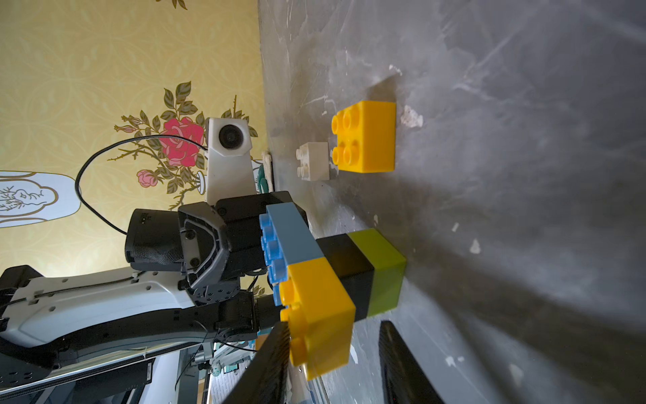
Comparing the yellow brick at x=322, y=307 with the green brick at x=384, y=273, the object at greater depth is the green brick.
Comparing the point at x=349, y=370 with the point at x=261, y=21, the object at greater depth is the point at x=261, y=21.
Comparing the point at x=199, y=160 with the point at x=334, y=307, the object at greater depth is the point at x=199, y=160.
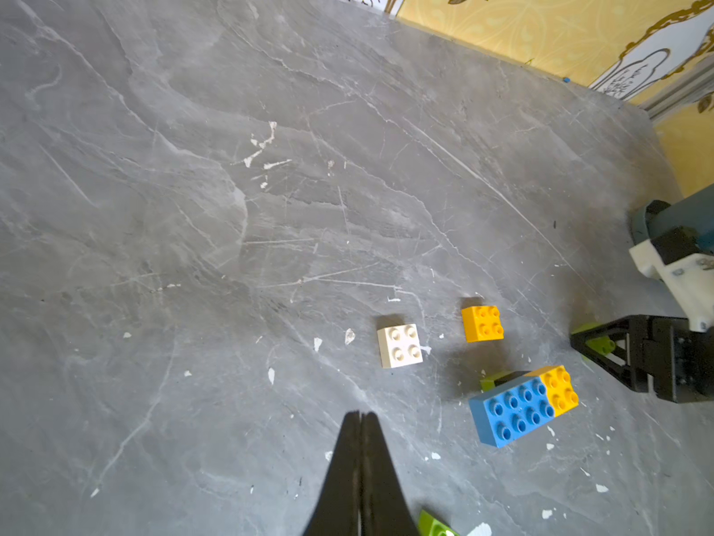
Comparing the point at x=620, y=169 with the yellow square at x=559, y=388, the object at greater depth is the point at x=620, y=169.
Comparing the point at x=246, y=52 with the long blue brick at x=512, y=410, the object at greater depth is the point at x=246, y=52.
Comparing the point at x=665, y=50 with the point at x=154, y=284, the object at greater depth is the point at x=665, y=50.
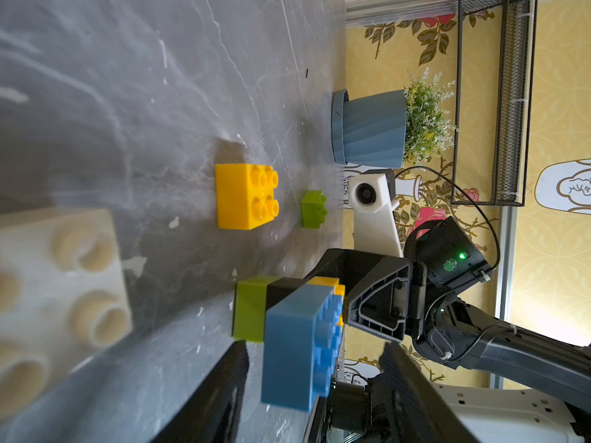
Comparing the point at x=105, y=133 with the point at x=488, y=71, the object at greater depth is the point at x=488, y=71.
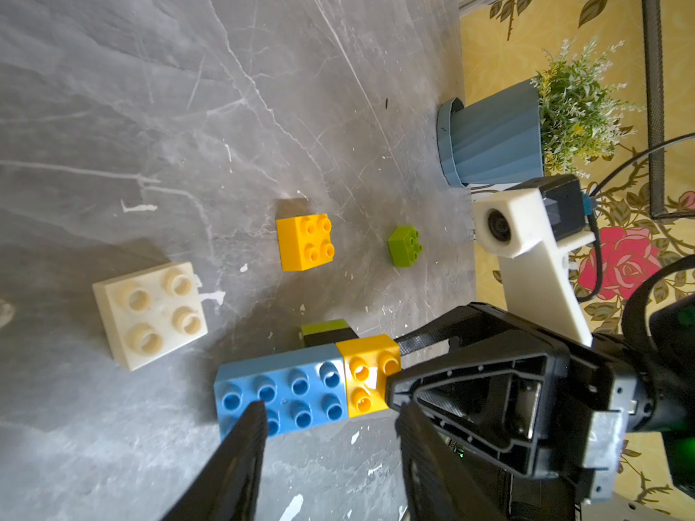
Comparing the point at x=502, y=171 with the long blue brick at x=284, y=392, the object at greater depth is the point at x=502, y=171.
